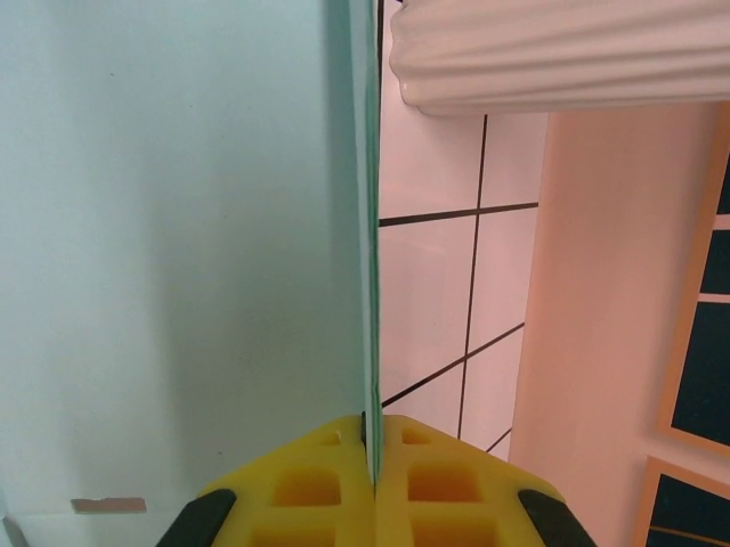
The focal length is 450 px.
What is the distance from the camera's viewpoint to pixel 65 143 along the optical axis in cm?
11.6

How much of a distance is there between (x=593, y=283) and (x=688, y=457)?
0.502ft

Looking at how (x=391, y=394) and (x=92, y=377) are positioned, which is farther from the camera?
(x=391, y=394)

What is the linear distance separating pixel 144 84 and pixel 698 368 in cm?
39.8

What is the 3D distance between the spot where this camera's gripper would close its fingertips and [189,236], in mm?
87

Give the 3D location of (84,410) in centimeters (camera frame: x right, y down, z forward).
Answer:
(-8.1, 3.8, 12.9)

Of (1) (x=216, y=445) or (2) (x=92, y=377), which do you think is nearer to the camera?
(2) (x=92, y=377)

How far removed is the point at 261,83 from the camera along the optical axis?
0.15 m

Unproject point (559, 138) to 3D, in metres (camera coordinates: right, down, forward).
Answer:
(0.161, -0.115, 0.369)

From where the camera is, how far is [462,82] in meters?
0.18

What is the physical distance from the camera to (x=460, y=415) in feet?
1.05

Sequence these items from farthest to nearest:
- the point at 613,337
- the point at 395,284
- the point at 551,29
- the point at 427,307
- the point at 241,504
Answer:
the point at 613,337 → the point at 427,307 → the point at 395,284 → the point at 551,29 → the point at 241,504

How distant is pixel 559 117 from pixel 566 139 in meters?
0.02

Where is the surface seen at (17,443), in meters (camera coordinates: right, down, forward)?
(-0.093, 0.045, 0.120)

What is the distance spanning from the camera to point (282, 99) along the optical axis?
6.23 inches

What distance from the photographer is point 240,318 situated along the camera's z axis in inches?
6.12

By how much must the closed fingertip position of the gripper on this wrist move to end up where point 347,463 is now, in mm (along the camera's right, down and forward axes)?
(-5, -5, -22)

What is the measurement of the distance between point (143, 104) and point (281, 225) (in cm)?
5.6

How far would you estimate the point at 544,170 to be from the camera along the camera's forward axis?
36.5cm

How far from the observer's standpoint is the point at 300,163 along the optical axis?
166 mm

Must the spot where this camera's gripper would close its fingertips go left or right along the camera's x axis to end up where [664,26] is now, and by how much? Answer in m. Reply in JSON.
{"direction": "right", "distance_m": 0.087}

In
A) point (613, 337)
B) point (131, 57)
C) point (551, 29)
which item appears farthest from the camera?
point (613, 337)

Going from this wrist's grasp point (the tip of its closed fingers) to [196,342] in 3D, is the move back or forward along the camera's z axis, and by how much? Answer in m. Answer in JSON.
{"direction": "forward", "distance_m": 0.054}

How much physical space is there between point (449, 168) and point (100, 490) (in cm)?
21.4

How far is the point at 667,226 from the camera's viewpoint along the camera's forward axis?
0.33m

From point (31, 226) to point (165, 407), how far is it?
0.07 m

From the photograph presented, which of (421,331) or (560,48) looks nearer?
(560,48)
